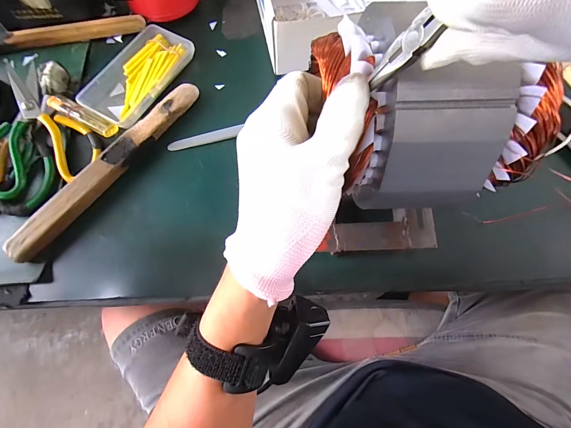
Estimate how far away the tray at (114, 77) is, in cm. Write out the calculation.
Edge pixels: (99, 115), (179, 35)
Actual size ≈ 15.3 cm
Apparent size = √((179 − 99)² + (115 − 35)²) = 113 px
Focal length ≈ 300 px
Distance = focal length × actual size / apparent size = 300 × 15.3 / 113 = 40.6 cm
